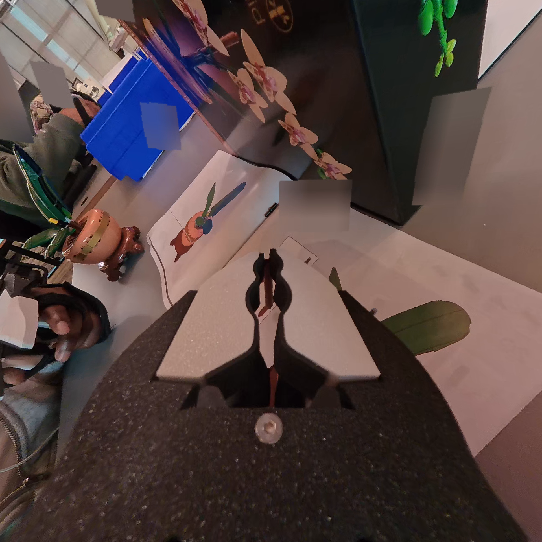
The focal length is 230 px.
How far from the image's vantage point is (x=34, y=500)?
23.6 centimetres

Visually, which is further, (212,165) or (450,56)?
(212,165)

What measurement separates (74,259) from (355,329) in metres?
0.366

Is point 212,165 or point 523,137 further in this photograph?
point 212,165

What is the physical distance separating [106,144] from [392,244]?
0.544 m

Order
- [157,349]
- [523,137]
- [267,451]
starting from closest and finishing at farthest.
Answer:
[267,451]
[157,349]
[523,137]

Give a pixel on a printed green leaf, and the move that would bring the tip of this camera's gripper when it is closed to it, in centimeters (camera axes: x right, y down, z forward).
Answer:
(425, 325), offset (8.1, 3.8, -2.6)

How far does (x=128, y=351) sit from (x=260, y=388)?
0.331ft

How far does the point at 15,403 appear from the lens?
26.6 cm

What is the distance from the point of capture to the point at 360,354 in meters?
0.069

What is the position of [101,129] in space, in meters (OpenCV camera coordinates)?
(-0.315, -0.264, 0.424)

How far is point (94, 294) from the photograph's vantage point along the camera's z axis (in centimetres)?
37.7

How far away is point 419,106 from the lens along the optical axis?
9.4 centimetres

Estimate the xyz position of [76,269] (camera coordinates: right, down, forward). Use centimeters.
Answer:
(-42.3, -0.4, 49.3)

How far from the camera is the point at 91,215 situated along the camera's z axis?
0.309 metres

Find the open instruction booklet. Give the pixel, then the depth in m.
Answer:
(396, 264), 0.138 m

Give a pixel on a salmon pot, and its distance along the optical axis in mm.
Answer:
(91, 237), 296 mm

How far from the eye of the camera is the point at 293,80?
0.100 metres

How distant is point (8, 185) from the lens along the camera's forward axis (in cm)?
70.7

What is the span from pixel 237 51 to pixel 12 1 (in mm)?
7350
